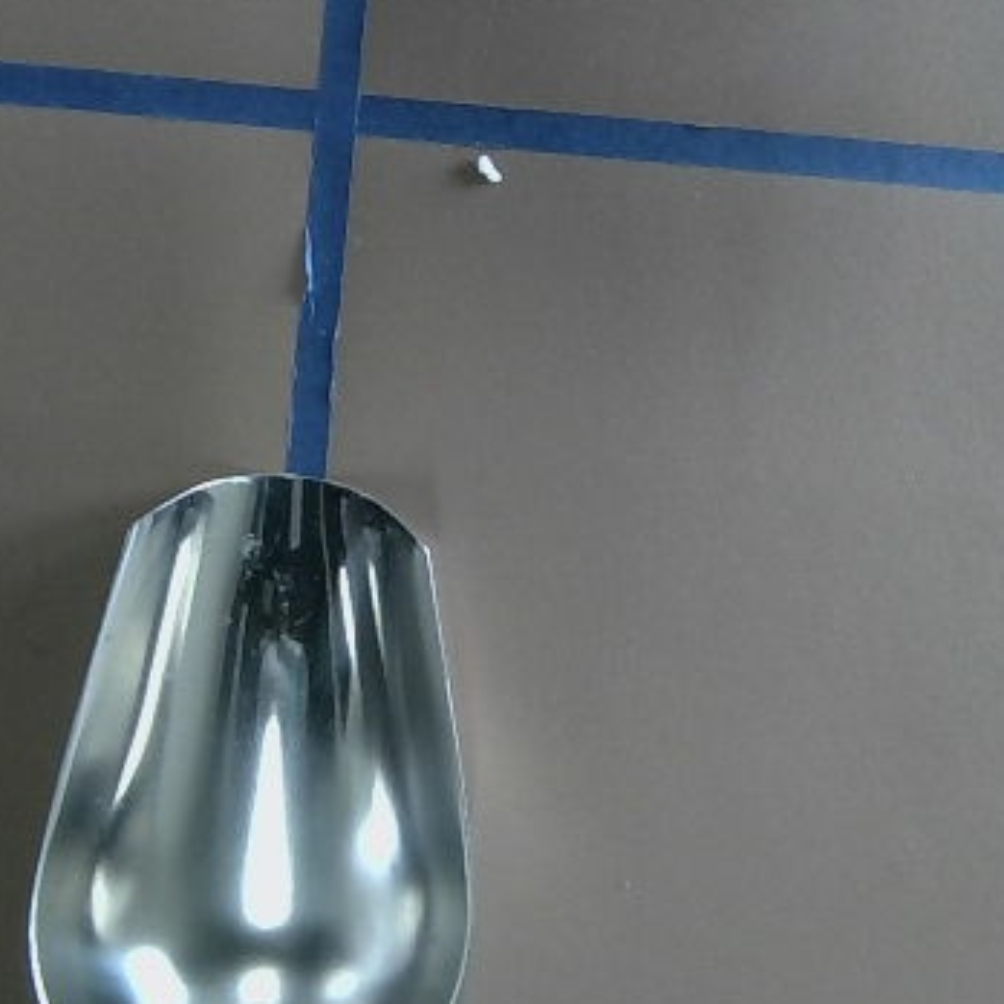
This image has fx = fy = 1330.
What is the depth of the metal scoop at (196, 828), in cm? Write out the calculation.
Physical size ~ 9.5 cm
Endpoints: (47, 828), (463, 828)
Size in pixels = 463 - 47 = 416 px
Distance from the camera = focal length * physical size / size in pixels = 1330 * 9.5 / 416 = 30.4 cm
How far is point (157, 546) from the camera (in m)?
0.315
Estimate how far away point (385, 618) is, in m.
0.321
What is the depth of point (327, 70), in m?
0.327
